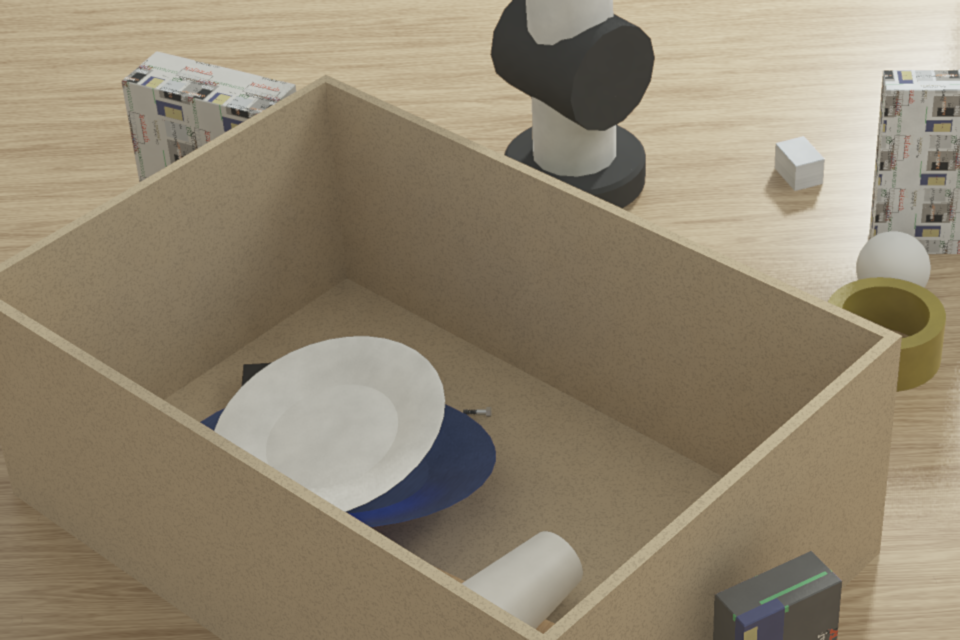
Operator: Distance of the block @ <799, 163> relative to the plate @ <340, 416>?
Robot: Approximately 0.61 metres
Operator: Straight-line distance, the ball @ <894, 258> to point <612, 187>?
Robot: Approximately 0.30 metres
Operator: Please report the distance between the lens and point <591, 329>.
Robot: Approximately 1.73 metres
